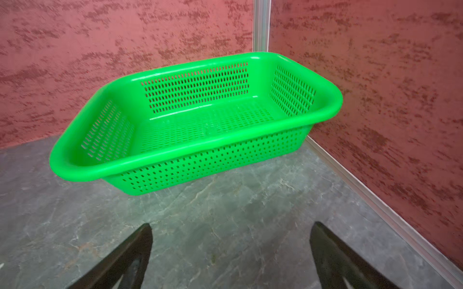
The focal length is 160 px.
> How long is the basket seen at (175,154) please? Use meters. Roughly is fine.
Approx. 0.36 m.
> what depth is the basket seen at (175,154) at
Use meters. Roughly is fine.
Approx. 0.17 m.
